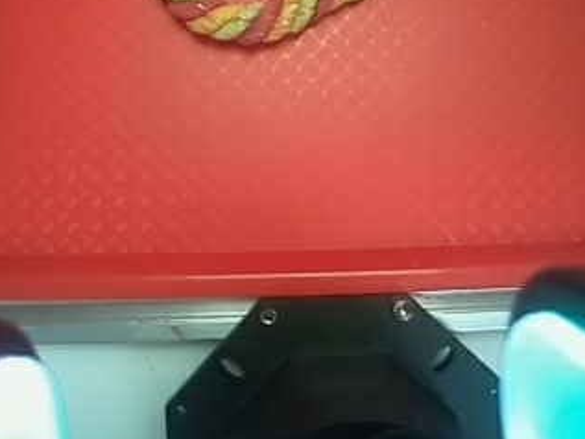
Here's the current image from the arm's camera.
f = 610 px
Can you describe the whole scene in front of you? A large red surface with a textured diamond-like pattern and a raised edge fills most of the view, with part of a twisted, multicoloured item showing at the top. Below it are a silvery metal strip, a pale surface and a dark angular mount with screws. Blurry dark and glowing cyan-white shapes, probably your gripper's fingers, show at the lower left and right.
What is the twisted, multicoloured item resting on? It is resting on the red tray.
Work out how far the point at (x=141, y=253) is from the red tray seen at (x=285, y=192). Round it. 7 cm
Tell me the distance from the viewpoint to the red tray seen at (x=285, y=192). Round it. 28 cm
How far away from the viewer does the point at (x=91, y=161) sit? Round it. 28 cm
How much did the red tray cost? I can't tell what it cost from a photo.
